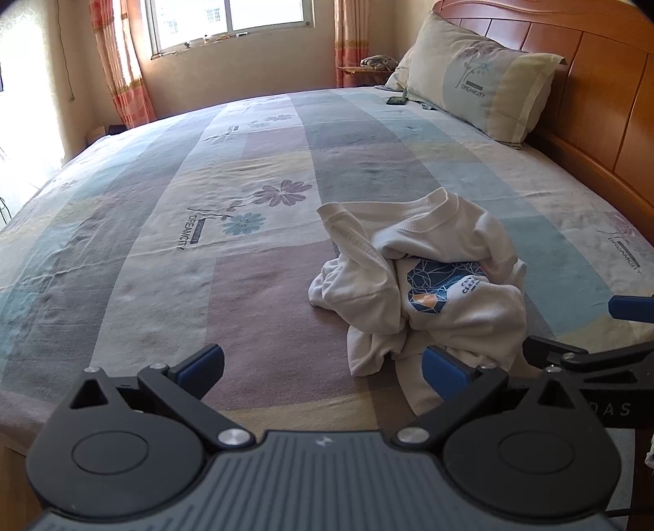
farther from viewpoint point (178, 322) vs the white sweatshirt at (425, 281) - Point (178, 322)
farther from viewpoint point (454, 293) vs the bed at (254, 286) - The bed at (254, 286)
farther from viewpoint point (165, 232) vs point (488, 263) - Point (165, 232)
